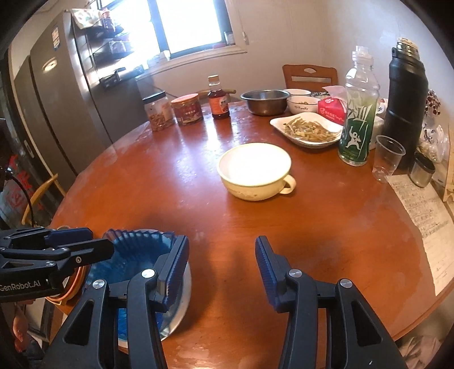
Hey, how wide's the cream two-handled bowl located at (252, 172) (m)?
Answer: approx. 0.104 m
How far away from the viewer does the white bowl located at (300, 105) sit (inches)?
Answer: approx. 16.3 in
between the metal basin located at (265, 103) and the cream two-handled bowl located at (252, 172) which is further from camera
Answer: the metal basin
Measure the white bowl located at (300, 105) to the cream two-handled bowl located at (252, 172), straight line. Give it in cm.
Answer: approx. 31.0 cm
